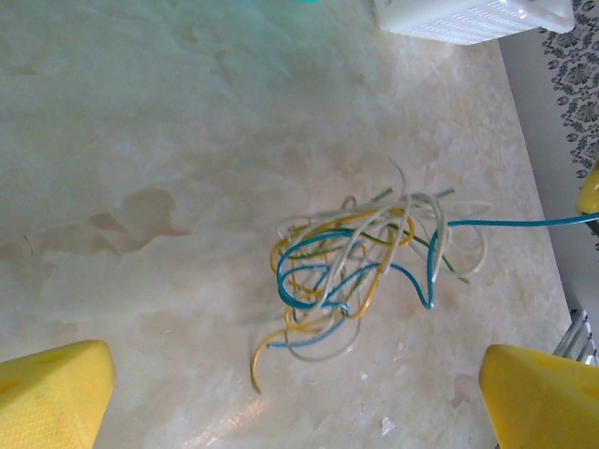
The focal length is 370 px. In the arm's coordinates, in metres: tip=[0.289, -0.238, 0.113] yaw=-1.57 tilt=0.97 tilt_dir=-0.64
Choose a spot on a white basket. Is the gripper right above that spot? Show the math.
White basket: pixel (464, 22)
Where the gripper would land: (151, 345)
Error right in the image ≈ 0.220 m
Error up in the image ≈ 0.270 m
Image right, in the arm's axes = (cos(yaw), sin(yaw)) = (cos(-1.57), sin(-1.57)) = (0.001, -1.000)
Image up, in the arm's axes = (-sin(yaw), cos(yaw)) = (1.000, 0.001)
Move = error right * image right + error up * image up = 0.220 * (0.001, -1.000) + 0.270 * (1.000, 0.001) = (0.270, -0.220) m
Goal = tip + move = (0.289, -0.238) + (0.270, -0.220) = (0.559, -0.458) m
Distance to move = sqrt(0.270^2 + (-0.220)^2) = 0.348 m
Lined up (within 0.02 m)? 0.348 >= 0.02, so no
